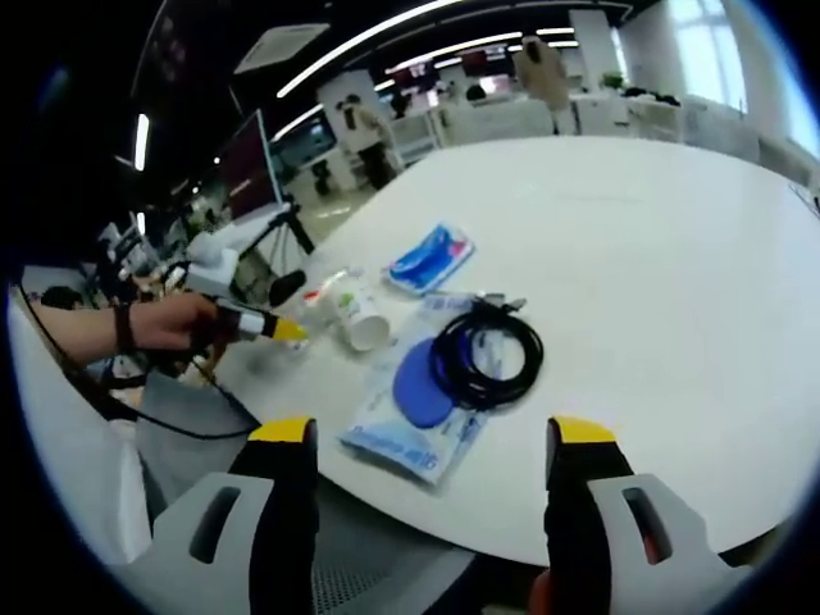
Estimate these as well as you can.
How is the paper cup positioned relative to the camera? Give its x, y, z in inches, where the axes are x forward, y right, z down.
(12.7, -3.6, 0.0)

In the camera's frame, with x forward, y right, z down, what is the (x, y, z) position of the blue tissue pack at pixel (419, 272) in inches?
(15.6, -0.2, -1.7)

